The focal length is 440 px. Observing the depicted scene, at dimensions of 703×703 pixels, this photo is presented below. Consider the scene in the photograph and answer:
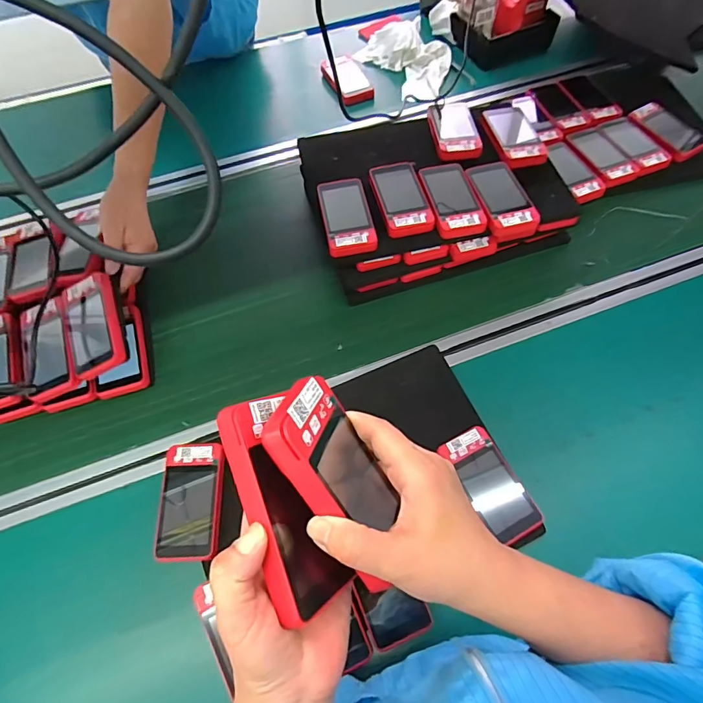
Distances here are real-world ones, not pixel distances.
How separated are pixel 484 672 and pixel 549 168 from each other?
62.2cm

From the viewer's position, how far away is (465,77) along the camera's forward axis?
0.805 m

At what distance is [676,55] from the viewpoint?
787 millimetres

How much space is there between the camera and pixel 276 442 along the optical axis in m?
0.223

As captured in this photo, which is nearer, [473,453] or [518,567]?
[518,567]

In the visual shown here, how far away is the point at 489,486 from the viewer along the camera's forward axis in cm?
63.2

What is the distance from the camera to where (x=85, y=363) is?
0.542 m

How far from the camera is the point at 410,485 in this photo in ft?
0.812

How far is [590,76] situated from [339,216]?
558 millimetres

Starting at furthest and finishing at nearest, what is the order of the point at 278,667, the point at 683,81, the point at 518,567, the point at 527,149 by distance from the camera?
the point at 683,81
the point at 527,149
the point at 518,567
the point at 278,667

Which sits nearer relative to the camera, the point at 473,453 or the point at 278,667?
the point at 278,667

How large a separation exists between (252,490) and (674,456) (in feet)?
2.749

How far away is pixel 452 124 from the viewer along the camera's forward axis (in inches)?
25.32

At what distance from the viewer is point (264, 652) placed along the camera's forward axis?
21.8 cm

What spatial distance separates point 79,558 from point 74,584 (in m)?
0.060

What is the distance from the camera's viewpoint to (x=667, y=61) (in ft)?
2.629

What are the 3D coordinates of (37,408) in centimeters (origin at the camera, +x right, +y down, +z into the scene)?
(-37.7, 6.9, 53.1)

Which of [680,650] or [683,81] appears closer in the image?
[680,650]

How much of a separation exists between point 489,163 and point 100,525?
1075mm

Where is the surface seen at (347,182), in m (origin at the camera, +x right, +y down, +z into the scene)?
(-0.006, -0.227, 0.595)

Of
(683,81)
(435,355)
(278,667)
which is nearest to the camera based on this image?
(278,667)

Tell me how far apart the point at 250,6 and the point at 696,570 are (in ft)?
3.295

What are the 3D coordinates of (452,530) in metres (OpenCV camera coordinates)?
(0.054, 0.096, 0.238)
